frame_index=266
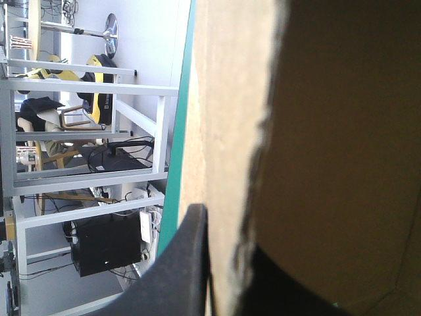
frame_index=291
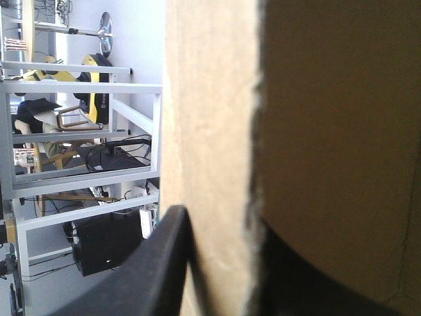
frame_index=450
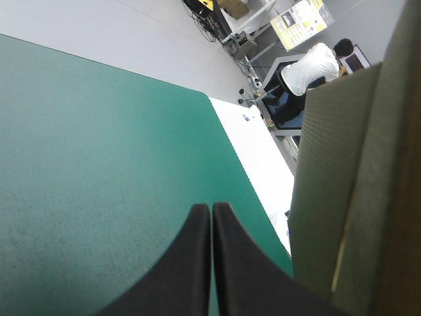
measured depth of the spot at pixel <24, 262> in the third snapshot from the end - 6.6 feet
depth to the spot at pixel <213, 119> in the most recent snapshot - 3.3 feet
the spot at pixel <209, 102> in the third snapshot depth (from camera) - 3.4 feet
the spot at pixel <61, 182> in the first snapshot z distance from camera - 7.0 feet
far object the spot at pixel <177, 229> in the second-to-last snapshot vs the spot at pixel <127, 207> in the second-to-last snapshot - The spot at pixel <127, 207> in the second-to-last snapshot
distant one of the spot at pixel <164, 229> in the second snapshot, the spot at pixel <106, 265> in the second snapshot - The spot at pixel <106, 265> in the second snapshot
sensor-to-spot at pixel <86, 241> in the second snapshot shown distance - 7.8 feet
